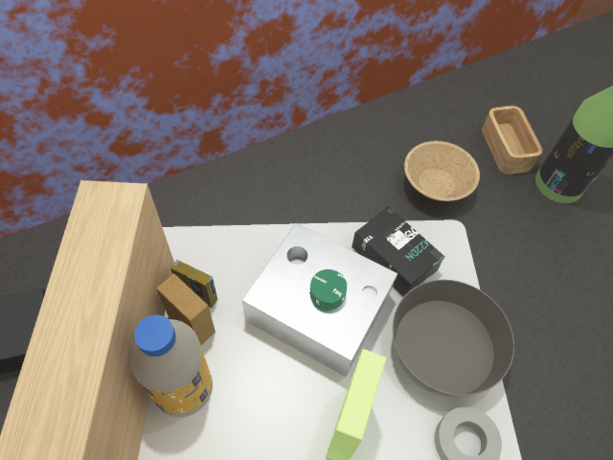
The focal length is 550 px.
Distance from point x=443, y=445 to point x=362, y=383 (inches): 5.4
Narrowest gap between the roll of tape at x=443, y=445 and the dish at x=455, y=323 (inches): 0.4
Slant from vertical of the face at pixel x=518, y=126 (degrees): 1
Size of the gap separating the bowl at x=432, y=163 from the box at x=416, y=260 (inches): 1.7
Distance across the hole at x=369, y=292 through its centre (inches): 0.6
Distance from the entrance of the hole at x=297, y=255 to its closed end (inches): 0.9
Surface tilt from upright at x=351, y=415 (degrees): 90
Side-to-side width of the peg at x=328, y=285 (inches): 1.5
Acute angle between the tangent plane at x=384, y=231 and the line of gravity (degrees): 90
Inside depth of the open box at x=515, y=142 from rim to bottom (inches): 1.1
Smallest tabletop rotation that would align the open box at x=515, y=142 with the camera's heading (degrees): 14
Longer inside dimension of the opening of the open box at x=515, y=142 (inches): 3.1
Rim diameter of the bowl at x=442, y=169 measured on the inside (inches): 3.3
